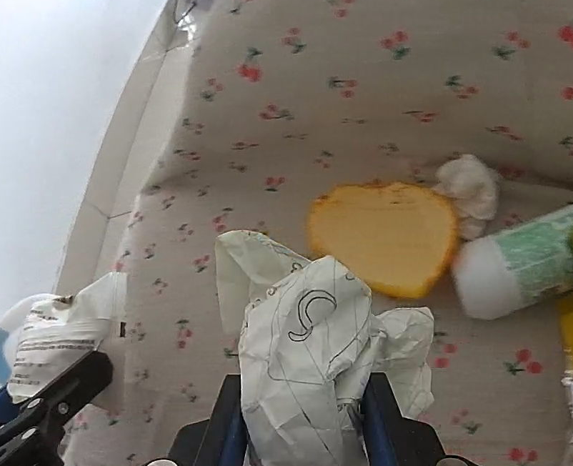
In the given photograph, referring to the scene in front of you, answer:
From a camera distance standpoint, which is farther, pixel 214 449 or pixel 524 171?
pixel 524 171

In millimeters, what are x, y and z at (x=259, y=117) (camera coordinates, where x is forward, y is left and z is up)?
(231, 15, 62)

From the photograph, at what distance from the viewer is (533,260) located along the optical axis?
16.9 centimetres

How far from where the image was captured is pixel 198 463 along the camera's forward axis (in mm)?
78

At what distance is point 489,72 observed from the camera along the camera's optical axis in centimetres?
16.3

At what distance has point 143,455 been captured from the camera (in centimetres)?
22.8

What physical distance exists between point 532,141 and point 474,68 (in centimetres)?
4.8

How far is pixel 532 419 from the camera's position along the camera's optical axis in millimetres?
164

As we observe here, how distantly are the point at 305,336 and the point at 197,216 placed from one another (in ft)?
0.697

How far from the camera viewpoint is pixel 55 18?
781 millimetres

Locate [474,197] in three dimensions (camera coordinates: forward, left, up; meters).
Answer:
(0.209, -0.095, 0.019)

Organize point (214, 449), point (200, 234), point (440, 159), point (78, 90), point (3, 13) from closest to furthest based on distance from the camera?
point (214, 449), point (440, 159), point (200, 234), point (3, 13), point (78, 90)

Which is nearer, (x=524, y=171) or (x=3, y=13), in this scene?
(x=524, y=171)

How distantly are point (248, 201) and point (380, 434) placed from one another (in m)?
0.222

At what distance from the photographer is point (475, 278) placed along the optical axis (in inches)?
7.03

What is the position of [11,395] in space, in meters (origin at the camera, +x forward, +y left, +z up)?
(0.183, 0.142, -0.079)

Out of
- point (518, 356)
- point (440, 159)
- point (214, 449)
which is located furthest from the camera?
point (440, 159)

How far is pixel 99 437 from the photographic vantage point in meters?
0.244

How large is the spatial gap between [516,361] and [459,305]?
4.1 cm

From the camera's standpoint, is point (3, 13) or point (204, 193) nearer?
point (204, 193)

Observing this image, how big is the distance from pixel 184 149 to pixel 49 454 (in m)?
0.199

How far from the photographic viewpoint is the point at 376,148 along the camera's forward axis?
24.4 cm

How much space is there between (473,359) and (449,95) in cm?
12.3
